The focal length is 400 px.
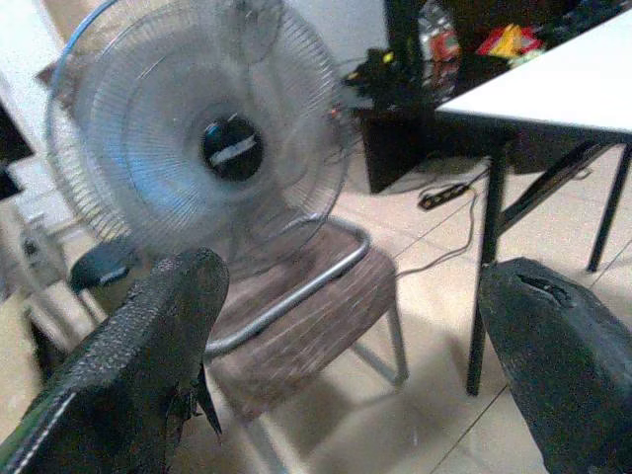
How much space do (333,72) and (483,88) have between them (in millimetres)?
223

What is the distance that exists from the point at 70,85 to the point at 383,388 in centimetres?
81.2

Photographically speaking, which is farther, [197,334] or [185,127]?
[185,127]

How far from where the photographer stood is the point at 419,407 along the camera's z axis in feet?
2.825

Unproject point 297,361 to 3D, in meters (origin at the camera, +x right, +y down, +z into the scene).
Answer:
(-0.033, 0.195, 0.634)

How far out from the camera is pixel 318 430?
2.889 ft

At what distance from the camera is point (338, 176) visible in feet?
2.172

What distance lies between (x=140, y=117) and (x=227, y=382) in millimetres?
401

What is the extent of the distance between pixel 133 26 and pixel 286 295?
17.35 inches

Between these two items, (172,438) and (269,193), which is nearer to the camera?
(172,438)

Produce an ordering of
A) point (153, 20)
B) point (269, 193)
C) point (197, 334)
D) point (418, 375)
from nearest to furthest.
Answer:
point (197, 334), point (153, 20), point (269, 193), point (418, 375)

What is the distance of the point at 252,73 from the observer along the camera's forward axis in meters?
0.536

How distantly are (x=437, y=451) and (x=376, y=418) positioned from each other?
13.7 cm

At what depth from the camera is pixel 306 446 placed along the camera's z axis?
860 millimetres

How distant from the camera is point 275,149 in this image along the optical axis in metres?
0.570

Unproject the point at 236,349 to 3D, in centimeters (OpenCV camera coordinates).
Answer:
(-13.1, 17.6, 63.7)

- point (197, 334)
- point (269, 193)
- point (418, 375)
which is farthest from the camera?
point (418, 375)

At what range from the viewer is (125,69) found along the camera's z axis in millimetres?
476

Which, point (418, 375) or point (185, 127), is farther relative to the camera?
point (418, 375)

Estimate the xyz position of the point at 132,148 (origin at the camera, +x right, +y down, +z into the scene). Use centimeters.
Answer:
(-23.1, -11.2, 49.6)

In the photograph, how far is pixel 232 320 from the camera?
695 millimetres

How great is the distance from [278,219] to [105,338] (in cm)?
59.6

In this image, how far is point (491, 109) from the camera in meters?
0.534
